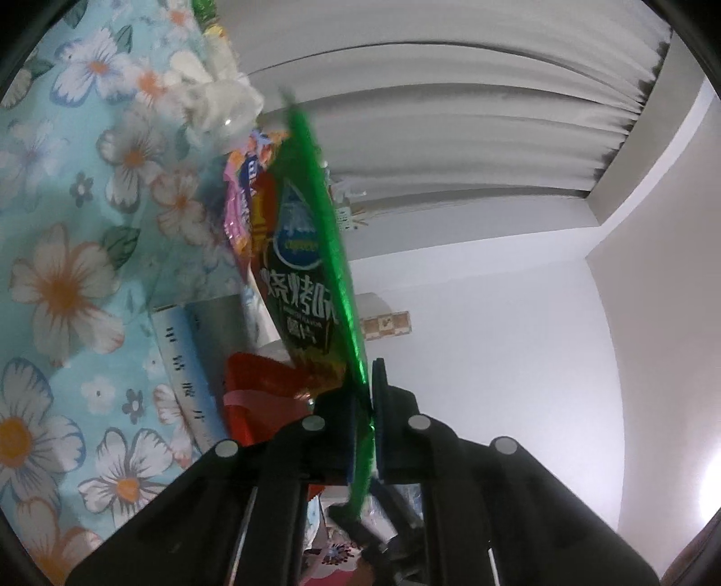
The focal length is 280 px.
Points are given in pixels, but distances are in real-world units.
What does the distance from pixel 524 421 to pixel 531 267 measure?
4.213 ft

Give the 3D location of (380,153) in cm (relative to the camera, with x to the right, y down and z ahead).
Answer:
(10.8, -81.0, 134.1)

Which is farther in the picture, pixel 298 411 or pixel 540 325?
pixel 540 325

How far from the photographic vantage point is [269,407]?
0.504 feet

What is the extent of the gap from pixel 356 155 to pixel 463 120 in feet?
1.95

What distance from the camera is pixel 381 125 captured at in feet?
3.75

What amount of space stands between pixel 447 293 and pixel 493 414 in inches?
39.83

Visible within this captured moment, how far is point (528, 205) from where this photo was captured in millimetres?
1597

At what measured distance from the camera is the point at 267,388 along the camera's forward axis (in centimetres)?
15.7

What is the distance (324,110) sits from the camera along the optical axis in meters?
0.95

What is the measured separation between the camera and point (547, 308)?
1952 millimetres

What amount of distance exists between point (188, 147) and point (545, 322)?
8.008ft

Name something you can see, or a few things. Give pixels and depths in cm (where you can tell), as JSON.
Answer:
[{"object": "red packet", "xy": [266, 397], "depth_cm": 15.4}, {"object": "green foil snack bag", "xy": [311, 252]}, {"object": "crumpled white tissue", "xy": [216, 99], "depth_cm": 20.5}, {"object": "cloth", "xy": [67, 280]}]

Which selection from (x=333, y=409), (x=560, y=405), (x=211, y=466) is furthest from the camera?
(x=560, y=405)

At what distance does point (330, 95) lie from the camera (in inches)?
33.83

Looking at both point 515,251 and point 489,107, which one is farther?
point 515,251

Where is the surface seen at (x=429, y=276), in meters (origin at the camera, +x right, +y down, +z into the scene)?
(0.507, -0.195, 1.990)

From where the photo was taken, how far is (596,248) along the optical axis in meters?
1.82
